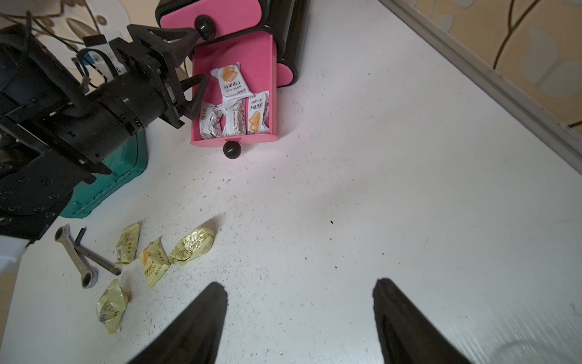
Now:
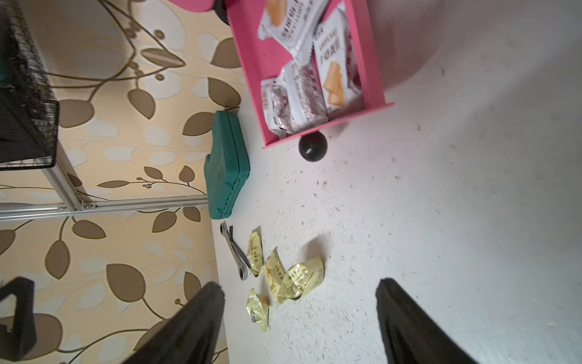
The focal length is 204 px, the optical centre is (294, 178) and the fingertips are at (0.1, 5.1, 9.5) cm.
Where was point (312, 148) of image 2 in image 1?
[232, 150]
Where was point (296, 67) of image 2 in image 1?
[236, 105]
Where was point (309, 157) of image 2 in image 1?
[228, 155]
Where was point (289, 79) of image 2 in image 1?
[229, 108]
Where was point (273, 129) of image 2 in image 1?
[203, 134]
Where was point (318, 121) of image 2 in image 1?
[241, 135]
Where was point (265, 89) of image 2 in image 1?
[205, 107]
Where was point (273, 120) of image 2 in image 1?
[207, 127]
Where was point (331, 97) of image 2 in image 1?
[251, 126]
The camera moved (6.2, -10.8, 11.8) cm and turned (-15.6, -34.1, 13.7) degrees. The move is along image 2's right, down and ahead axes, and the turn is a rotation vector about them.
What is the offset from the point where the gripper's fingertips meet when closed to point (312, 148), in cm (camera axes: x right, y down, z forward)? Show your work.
Same point in image 1: (232, 150)
Lens distortion: small
With the camera's turn undone = (232, 150) rotated by (15.6, 34.1, -13.7) degrees = (344, 91)
Disparity in y = 91 - 148 = -57 px
Pixels from centre = 91 - 178 = -87 px
Depth = (focal length * move down - pixels from centre * move ahead) / disparity = (204 * (-10.8) - (-87) * 11.8) / (-57) = (-2203.2 - (-1026.6)) / (-57) = -1176.6 / (-57) = 20.6 cm
Right of the camera ~ 1.8 cm
Down from the camera ~ -2.8 cm
Offset = (right, down, depth) - fingertips = (1.8, -2.8, 20.6) - (0.1, 5.1, 9.5) = (1.7, -7.9, 11.1) cm
Is that point where the fingertips would close? no
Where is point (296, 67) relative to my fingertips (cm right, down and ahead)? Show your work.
Same point in image 1: (236, 105)
Lens distortion: small
With the camera's turn undone = (236, 105) rotated by (15.6, 34.1, -13.7) degrees = (336, 38)
Disparity in x = 336 - 296 = 40 px
Pixels from centre = 336 - 294 = 42 px
Depth = (focal length * move right - pixels from centre * move ahead) / disparity = (204 * 6.2 - 42 * 11.8) / 40 = (1264.8 - 495.6) / 40 = 769.2 / 40 = 19.2 cm
Right of the camera ~ 0.2 cm
Down from the camera ~ -9.8 cm
Offset = (right, down, depth) - fingertips = (0.2, -9.8, 19.2) - (0.1, 5.1, 9.5) = (0.1, -14.9, 9.7) cm
Is that point where the fingertips would close? no
